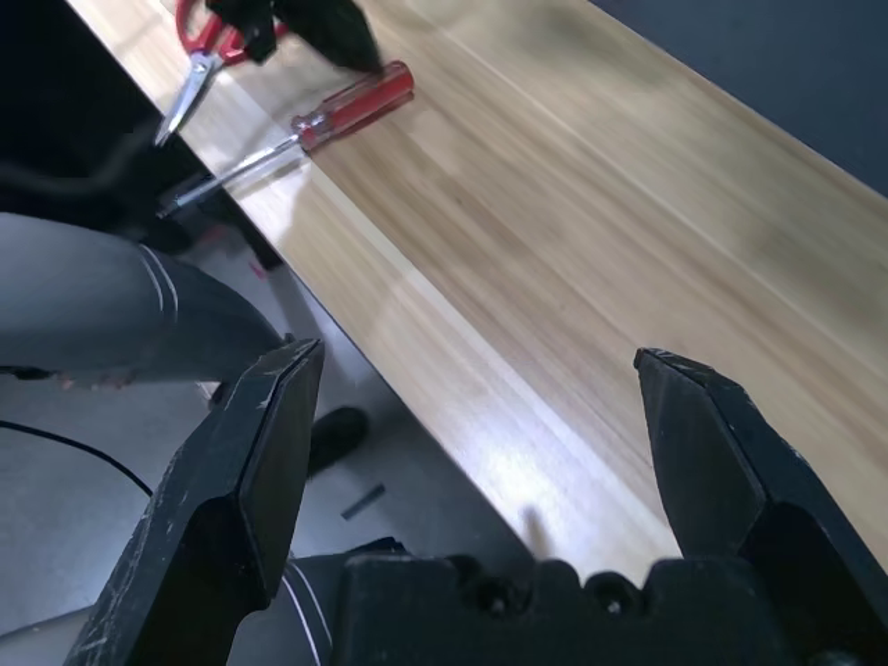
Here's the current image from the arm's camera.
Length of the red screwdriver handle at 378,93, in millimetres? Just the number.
85
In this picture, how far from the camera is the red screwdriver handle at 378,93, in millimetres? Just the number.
355
